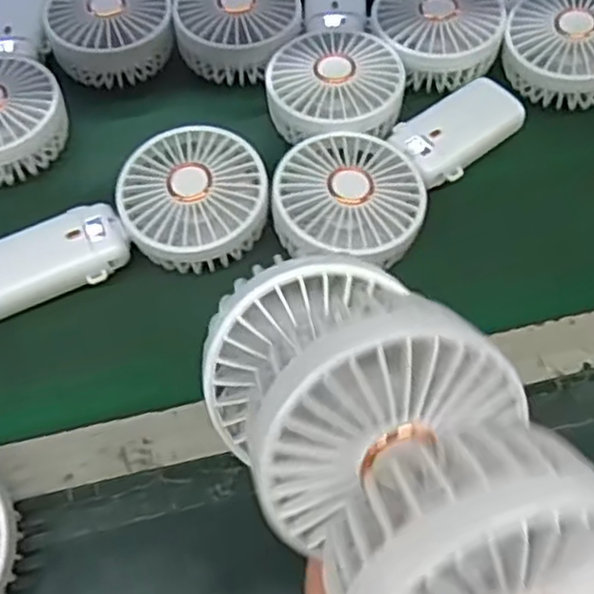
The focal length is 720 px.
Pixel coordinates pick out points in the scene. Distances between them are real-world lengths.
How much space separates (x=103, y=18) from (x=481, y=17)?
253 mm

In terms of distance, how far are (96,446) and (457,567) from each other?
0.231 metres

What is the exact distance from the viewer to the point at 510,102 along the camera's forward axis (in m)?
0.470

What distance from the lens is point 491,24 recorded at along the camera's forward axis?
468 millimetres

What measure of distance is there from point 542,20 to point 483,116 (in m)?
0.081

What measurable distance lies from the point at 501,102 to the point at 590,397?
0.195 meters

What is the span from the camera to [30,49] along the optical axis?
1.572 ft

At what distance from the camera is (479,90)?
0.469m

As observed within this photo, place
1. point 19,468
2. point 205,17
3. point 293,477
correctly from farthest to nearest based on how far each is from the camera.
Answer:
point 205,17 > point 19,468 > point 293,477

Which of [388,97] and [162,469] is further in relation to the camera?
[388,97]

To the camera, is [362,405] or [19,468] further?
[19,468]

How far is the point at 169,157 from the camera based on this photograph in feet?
1.396

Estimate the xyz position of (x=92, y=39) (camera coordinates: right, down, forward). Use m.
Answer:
(-0.136, -0.171, 0.462)

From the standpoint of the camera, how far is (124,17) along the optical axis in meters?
0.473

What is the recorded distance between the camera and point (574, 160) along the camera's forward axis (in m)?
0.483

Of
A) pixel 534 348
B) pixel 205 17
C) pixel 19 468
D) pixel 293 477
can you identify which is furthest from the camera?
pixel 205 17

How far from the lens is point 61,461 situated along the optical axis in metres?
0.379

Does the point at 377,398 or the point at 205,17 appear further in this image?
the point at 205,17

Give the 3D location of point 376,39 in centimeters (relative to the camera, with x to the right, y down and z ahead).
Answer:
(5.2, -17.0, 46.8)

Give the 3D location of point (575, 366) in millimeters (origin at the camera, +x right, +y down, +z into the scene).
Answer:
(153, 38, 408)

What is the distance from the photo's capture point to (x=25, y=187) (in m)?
0.465

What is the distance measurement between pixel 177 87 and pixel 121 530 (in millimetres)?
295
